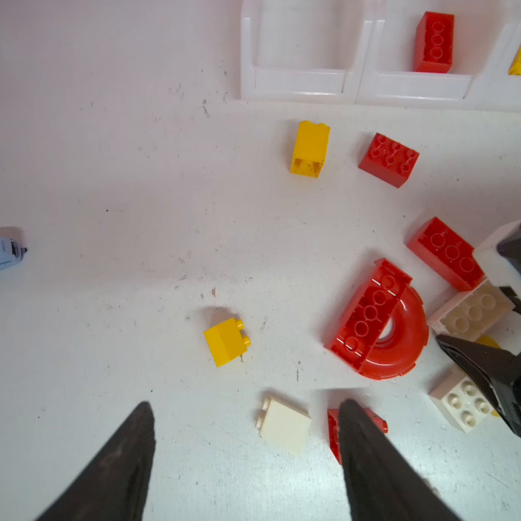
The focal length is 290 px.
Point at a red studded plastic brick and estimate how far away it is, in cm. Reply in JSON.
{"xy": [389, 161], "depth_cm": 29.7}
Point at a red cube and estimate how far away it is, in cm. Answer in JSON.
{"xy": [435, 29], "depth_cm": 32.5}
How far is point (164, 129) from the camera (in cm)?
33.8
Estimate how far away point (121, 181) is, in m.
0.33
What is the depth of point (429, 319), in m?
0.28
